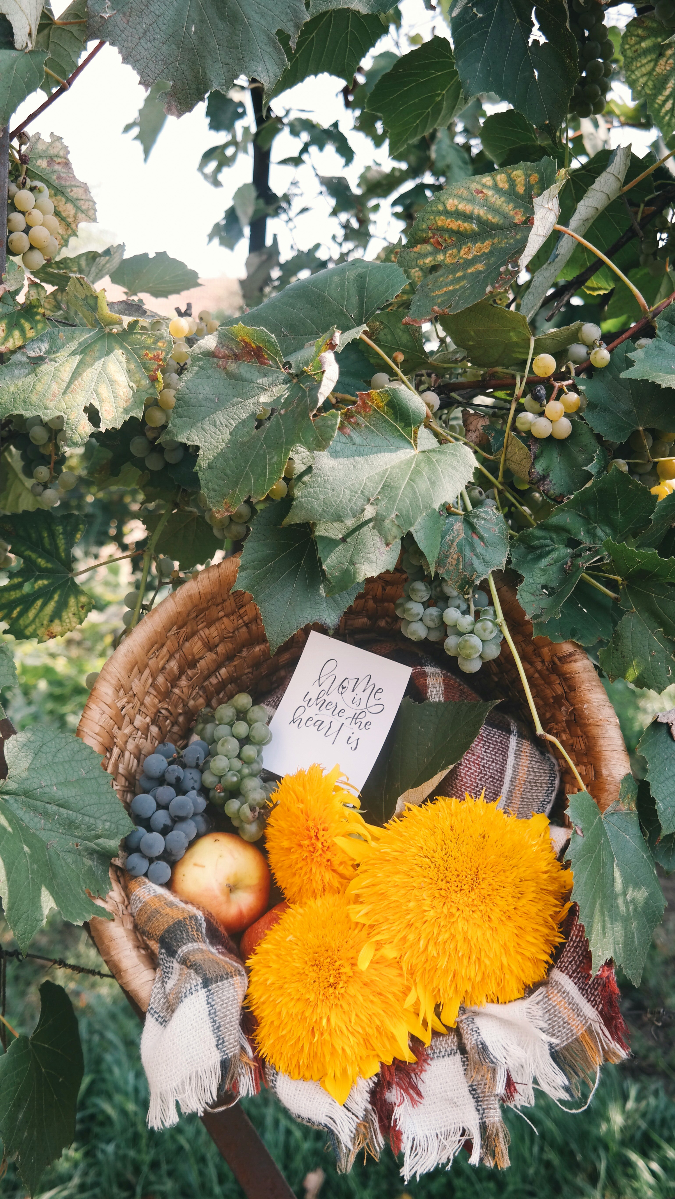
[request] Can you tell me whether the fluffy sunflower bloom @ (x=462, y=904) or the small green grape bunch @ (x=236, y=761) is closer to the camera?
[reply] the fluffy sunflower bloom
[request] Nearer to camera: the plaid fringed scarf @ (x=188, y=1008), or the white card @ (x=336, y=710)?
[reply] the plaid fringed scarf
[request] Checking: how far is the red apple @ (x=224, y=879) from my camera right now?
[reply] 72.4 centimetres
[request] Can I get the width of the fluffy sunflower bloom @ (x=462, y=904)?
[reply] 14.2 centimetres
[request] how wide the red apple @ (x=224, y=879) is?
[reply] 7.6 centimetres
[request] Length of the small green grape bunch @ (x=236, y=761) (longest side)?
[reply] 11.6 centimetres
